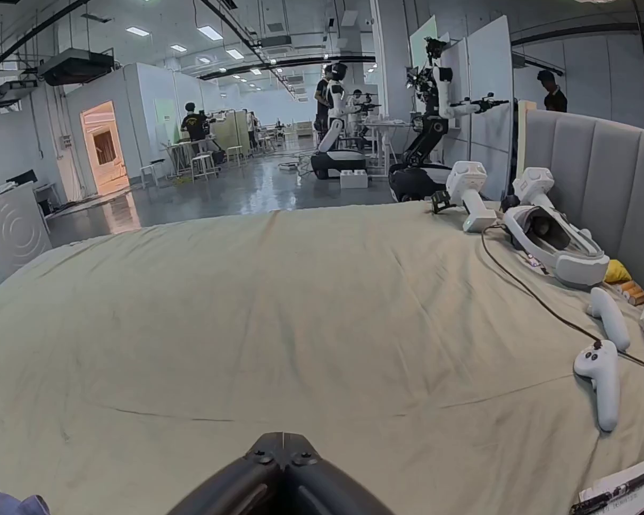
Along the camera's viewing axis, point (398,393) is 11.9in out.
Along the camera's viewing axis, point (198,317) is 17.5in out.
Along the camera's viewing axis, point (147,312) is 18.2in out.
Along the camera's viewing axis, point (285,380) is 12.7in out.
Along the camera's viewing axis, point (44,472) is 6.7in out.
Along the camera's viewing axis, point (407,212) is 35.7in out.
